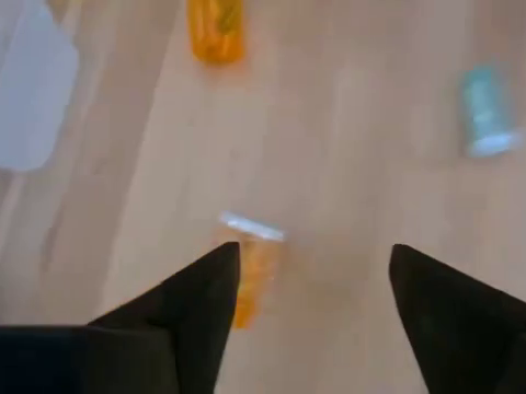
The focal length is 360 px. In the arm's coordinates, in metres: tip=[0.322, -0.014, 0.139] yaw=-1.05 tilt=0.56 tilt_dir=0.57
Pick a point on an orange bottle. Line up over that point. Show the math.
Orange bottle: at (216, 26)
Spot straight below the gripper: (305, 270)
Offset right in the image ≈ -0.063 m
Offset up in the image ≈ 0.175 m
Image right, in the arm's axes = (cos(yaw), sin(yaw)) = (cos(-1.05), sin(-1.05)) = (0.498, -0.867)
Image up, in the arm's axes = (-sin(yaw), cos(yaw)) = (0.867, 0.498)
Move = offset right · image right + offset up · image up = -0.063 · (0.498, -0.867) + 0.175 · (0.867, 0.498) = (0.120, 0.142) m
Target = tip + move = (0.322, -0.014) + (0.120, 0.142) = (0.442, 0.128) m
Distance to move = √(0.120² + 0.142²) = 0.186 m
Lined up before the move (within 0.02 m)? 0.186 ≥ 0.02, so no
